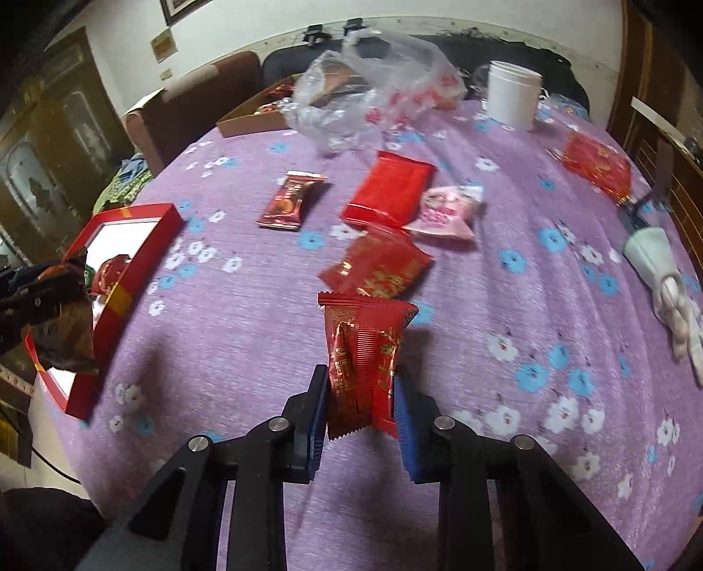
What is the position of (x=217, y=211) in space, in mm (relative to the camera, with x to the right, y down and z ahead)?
(-157, -102, 261)

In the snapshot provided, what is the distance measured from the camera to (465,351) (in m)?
0.152

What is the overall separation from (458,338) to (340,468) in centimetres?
10.2

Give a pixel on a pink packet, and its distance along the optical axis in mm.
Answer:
(446, 211), 185 mm

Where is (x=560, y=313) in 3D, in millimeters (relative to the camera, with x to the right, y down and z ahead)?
(141, 8, 150)

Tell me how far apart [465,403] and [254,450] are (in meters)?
0.116

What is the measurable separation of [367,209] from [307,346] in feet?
0.376

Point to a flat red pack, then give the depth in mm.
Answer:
(389,187), 216 mm

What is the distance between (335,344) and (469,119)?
1.333ft

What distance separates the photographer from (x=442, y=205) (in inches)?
7.49

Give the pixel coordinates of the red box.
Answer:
(145, 246)

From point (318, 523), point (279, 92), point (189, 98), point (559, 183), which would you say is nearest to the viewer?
point (318, 523)

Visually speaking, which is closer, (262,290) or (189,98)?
(262,290)

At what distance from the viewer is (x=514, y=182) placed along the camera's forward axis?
0.210 meters

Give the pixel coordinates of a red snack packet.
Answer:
[363,352]

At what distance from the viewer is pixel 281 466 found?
6.3cm

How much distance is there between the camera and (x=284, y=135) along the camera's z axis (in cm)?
34.4

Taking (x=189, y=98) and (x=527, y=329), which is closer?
(x=527, y=329)

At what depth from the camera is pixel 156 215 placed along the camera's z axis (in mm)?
263

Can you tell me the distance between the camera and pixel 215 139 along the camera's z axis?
0.396 meters

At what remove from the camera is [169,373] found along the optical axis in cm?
16.5

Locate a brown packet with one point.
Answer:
(290, 200)
